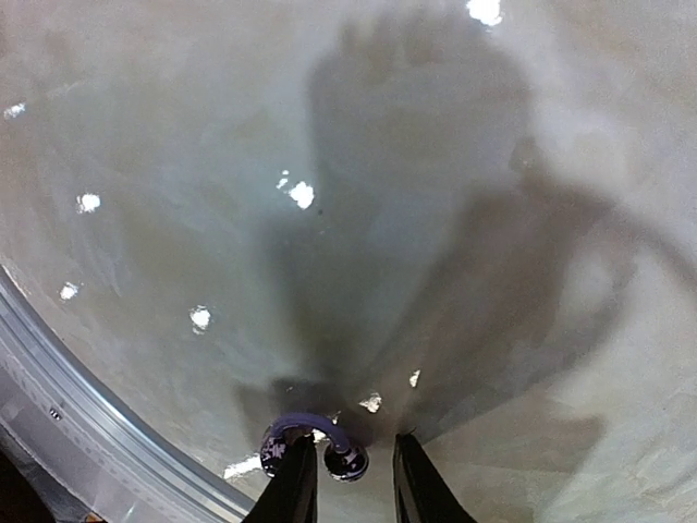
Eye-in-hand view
Measured from the camera, the point at x=221, y=203 is 7.4 centimeters away.
Seen from the camera, of the point at x=173, y=472 and the loose purplish earbud at pixel x=347, y=464 the further one is the point at x=173, y=472.
A straight line from the point at x=81, y=41 to the loose purplish earbud at pixel x=347, y=464 would be 13.5 centimeters long.
